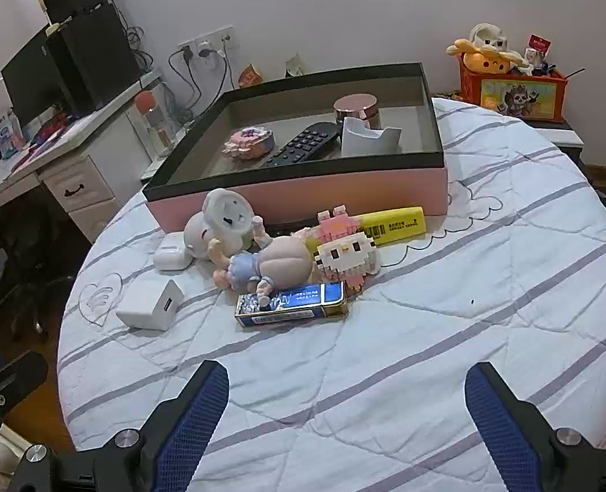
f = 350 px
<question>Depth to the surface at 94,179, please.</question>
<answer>It's 1005 mm away.</answer>
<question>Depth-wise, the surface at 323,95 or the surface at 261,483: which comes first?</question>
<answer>The closer one is the surface at 261,483.</answer>
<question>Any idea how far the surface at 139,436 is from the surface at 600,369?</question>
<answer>Estimated: 235 mm.</answer>
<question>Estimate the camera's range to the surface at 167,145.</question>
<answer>Roughly 1205 mm.</answer>
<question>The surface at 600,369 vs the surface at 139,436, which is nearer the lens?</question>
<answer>The nearer one is the surface at 139,436.</answer>
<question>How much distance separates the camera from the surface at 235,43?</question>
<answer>I'd estimate 1153 mm.</answer>
